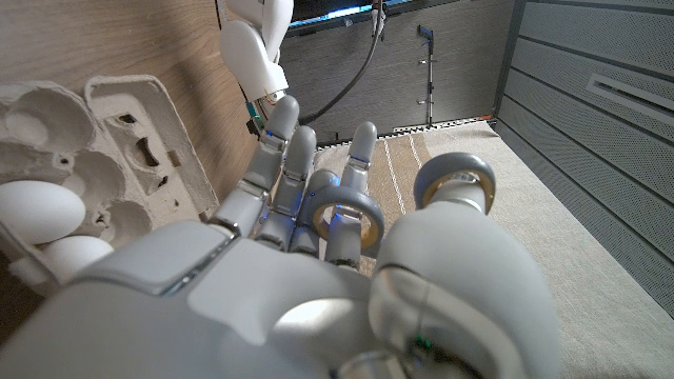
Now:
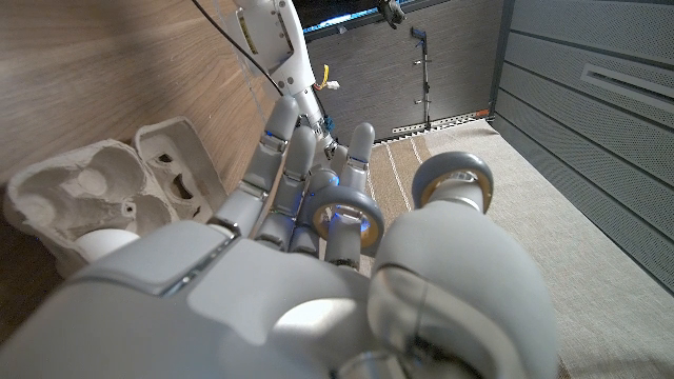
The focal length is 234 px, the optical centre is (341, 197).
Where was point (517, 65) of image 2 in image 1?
[523, 72]
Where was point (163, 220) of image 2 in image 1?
[116, 183]
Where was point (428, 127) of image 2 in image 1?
[428, 127]
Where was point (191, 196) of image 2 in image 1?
[156, 164]
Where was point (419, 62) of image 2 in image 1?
[424, 62]
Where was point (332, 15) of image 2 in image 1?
[341, 6]
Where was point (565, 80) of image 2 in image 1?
[570, 89]
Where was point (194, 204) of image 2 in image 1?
[159, 173]
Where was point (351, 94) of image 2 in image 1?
[353, 89]
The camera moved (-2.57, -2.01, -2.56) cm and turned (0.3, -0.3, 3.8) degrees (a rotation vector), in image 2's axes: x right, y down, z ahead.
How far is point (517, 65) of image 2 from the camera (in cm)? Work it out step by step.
Match in image 1: (523, 72)
Lens distortion: small, but non-square pixels can throw off triangulation
Estimated depth ≈ 176.7 cm
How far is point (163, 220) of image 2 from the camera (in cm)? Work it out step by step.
Match in image 1: (116, 183)
Lens distortion: small
Without the rotation = (116, 183) rotated by (-0.3, 0.3, -3.8) degrees = (118, 199)
Disparity in x = 118 - 163 = -45 px
Pixels from centre = 118 - 341 = -223 px
Depth = (focal length × move right - pixels from centre × move ahead) / disparity = (234 × (-2.57) - (-223) × (-2.56)) / (-45) = (-601.38 - 570.88) / (-45) = -1172.26 / (-45) = 26.1 cm
